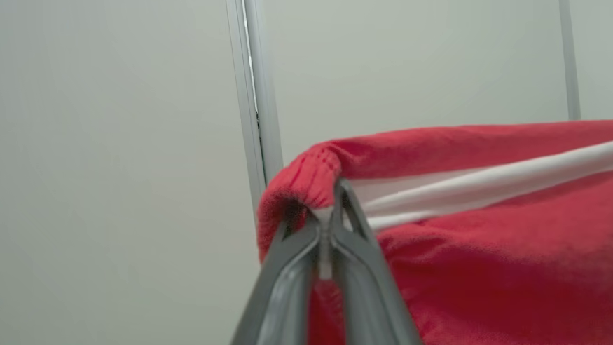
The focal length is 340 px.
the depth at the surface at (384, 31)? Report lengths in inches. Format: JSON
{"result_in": 30.0}

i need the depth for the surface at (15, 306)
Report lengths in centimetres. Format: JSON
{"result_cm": 52.6}

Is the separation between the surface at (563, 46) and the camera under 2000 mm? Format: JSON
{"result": true}

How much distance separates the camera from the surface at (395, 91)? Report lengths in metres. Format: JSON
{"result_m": 0.780}

